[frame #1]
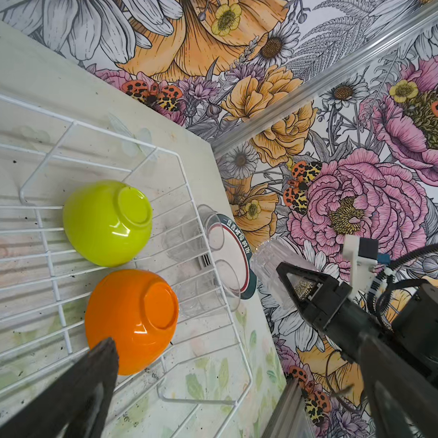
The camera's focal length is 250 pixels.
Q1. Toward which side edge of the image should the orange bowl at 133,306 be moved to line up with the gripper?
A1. right

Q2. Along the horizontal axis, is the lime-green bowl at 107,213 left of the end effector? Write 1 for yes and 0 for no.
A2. 1

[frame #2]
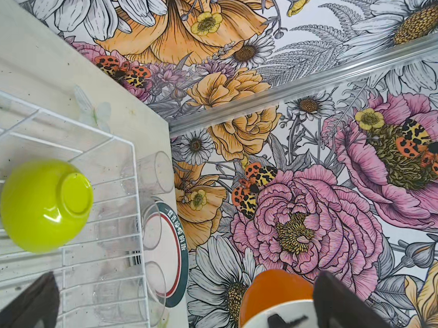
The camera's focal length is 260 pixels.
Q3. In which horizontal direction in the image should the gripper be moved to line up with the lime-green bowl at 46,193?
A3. left

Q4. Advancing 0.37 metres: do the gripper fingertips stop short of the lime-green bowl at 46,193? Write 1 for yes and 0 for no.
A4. 0

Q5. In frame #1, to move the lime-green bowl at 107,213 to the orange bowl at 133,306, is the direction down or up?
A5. down

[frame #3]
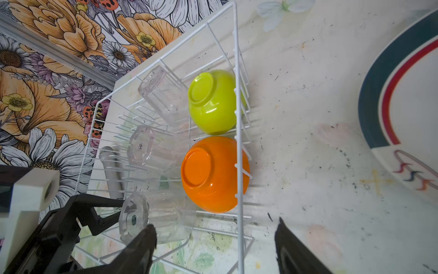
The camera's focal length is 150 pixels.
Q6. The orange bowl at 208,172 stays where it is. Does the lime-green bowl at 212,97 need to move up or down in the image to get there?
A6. down

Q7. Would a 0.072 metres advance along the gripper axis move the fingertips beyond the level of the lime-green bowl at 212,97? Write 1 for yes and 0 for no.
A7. 0

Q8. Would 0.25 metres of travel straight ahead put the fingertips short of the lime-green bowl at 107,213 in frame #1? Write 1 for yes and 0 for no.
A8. 0

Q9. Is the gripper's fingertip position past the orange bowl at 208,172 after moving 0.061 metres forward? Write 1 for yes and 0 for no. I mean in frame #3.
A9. 0

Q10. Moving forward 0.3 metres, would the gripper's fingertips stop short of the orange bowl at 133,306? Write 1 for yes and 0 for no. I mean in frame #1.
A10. 0

